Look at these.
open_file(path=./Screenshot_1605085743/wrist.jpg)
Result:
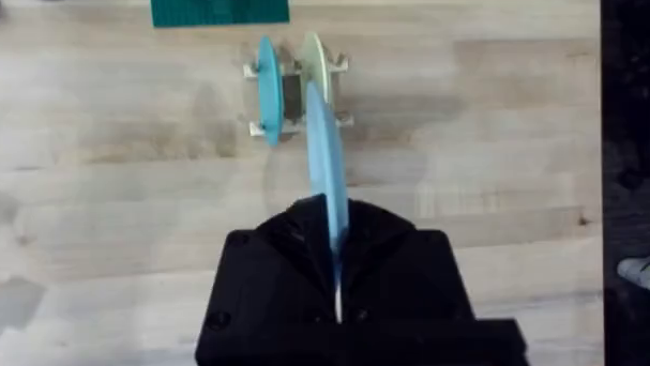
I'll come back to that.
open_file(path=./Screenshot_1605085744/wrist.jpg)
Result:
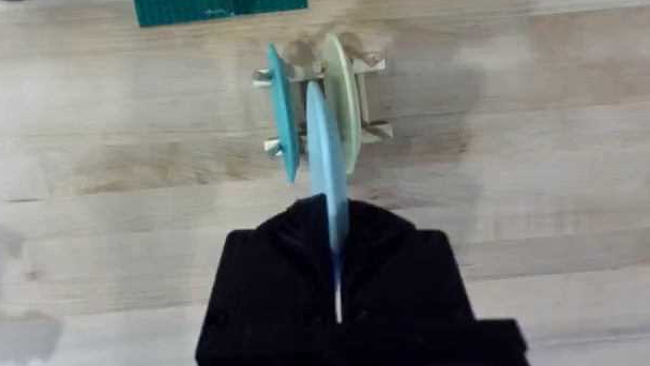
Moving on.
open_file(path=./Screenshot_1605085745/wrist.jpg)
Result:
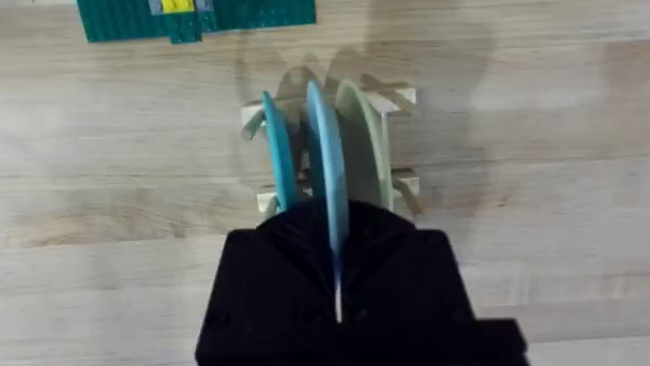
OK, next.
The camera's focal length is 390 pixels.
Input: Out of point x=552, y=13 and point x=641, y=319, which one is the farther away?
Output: point x=641, y=319
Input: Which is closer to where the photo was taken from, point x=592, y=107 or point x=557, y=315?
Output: point x=592, y=107
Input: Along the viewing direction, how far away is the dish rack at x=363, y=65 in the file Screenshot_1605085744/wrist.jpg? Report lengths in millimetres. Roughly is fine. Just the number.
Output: 369
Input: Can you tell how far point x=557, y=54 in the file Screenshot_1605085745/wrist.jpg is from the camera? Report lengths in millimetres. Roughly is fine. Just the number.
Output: 284
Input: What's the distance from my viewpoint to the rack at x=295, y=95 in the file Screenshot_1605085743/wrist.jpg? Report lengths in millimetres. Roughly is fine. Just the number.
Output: 479
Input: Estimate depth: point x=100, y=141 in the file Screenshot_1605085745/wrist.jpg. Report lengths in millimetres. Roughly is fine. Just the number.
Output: 302
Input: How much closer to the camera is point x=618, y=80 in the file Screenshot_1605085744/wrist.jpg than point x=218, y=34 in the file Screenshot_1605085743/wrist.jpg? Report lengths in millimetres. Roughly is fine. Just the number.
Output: 90
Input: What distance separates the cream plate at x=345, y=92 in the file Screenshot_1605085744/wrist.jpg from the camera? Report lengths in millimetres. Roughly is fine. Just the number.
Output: 286
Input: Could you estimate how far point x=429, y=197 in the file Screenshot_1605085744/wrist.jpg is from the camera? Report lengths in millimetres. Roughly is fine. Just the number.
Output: 411
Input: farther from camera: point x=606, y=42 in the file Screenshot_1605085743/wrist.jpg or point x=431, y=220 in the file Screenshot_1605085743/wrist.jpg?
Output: point x=606, y=42 in the file Screenshot_1605085743/wrist.jpg
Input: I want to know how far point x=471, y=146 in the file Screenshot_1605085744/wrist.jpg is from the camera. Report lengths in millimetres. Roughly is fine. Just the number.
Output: 399
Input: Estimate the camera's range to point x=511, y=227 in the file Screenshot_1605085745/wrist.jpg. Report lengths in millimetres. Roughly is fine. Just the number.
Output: 332
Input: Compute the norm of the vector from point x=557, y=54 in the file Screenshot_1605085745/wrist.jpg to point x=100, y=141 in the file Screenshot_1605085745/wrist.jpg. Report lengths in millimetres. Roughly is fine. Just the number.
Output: 350
